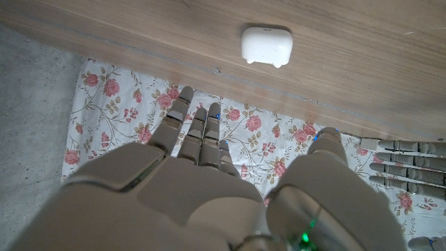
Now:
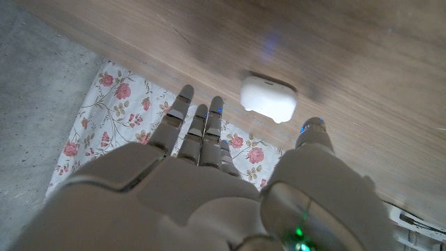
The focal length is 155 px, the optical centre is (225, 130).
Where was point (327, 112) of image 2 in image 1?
[319, 48]
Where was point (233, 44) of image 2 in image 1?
out of view
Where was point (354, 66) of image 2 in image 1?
out of view
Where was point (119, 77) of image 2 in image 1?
[103, 73]
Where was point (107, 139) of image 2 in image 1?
[107, 139]
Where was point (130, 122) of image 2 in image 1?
[126, 117]
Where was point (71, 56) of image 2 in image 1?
[46, 61]
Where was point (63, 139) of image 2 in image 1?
[60, 149]
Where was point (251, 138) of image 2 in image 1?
[246, 108]
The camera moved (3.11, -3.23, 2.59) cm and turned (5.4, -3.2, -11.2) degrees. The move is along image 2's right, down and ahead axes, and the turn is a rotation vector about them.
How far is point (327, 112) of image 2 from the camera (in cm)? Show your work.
In image 1: (319, 48)
Lens distortion: small, but non-square pixels can throw off triangulation
Depth ≈ 16.2 cm
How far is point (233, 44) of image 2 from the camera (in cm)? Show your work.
In image 1: out of view, so can't triangulate
Depth ≈ 12.9 cm
